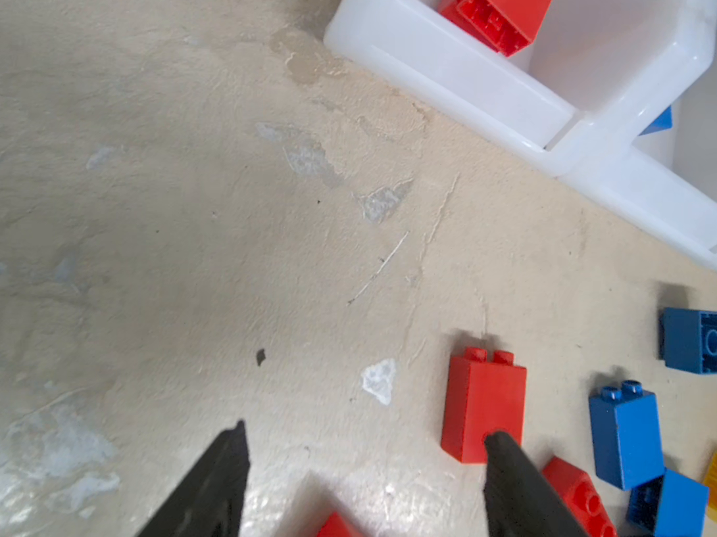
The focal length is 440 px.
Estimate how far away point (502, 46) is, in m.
0.20
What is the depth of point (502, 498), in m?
0.08
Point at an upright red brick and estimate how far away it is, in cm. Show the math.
Pixel: (482, 405)
Edges: (445, 403), (524, 411)
Span in the image = sqrt((524 - 445)^2 + (411 - 403)^2) = 79 px
True span: about 3.6 cm
Distance = focal length * true span / span in the image = 440 * 3.6 / 79 = 20.1 cm
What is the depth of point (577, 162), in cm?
19.3
